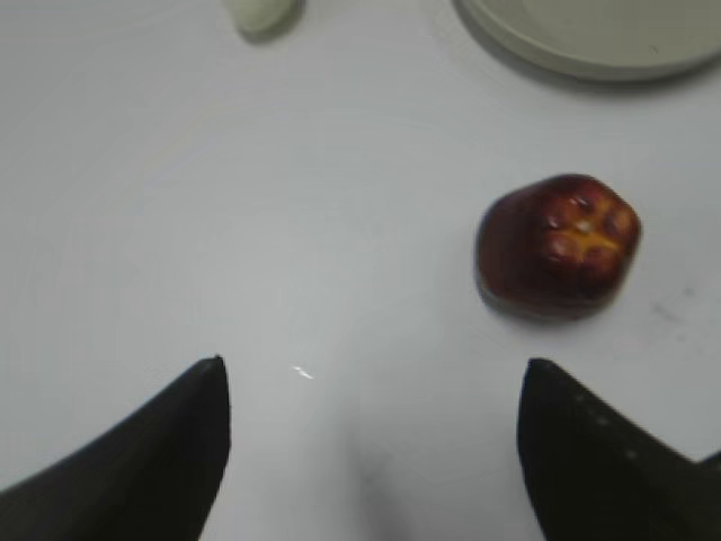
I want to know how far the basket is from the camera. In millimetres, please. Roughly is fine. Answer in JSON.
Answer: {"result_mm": null}
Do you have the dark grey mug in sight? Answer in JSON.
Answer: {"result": false}
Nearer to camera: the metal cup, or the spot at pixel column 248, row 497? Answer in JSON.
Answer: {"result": null}
